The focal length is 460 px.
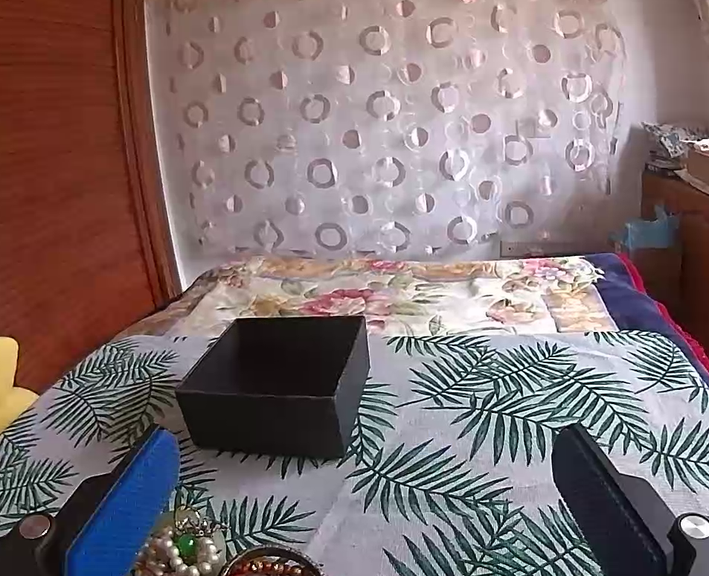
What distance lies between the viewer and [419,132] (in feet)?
6.75

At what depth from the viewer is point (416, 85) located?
6.492 ft

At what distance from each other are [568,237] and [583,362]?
6.233ft

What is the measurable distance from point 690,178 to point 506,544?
6.326 feet

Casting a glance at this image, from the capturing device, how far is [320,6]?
1904 mm

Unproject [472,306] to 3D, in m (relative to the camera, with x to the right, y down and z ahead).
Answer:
(0.321, 0.051, 1.219)

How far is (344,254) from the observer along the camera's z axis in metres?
2.33

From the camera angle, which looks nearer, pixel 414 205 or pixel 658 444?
pixel 658 444

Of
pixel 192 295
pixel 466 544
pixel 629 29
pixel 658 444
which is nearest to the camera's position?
pixel 466 544

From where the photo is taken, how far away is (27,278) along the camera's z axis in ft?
2.96

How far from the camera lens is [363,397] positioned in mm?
390

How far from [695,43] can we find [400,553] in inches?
101.62

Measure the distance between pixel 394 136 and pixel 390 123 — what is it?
6.8 centimetres

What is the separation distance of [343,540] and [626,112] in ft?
7.49

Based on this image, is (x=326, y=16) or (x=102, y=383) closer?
(x=102, y=383)

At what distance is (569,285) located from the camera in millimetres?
1269

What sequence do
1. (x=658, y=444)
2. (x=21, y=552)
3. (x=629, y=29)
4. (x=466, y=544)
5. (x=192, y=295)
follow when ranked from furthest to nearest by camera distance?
(x=629, y=29), (x=192, y=295), (x=658, y=444), (x=466, y=544), (x=21, y=552)

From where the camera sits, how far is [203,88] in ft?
6.97

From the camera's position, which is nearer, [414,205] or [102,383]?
[102,383]

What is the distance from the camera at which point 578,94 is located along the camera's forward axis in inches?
72.06

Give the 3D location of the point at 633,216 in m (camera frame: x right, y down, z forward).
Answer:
(1.389, -0.366, 1.969)

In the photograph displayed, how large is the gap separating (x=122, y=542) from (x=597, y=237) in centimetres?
234.8

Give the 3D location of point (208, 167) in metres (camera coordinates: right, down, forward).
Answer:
(-0.768, -0.634, 2.276)
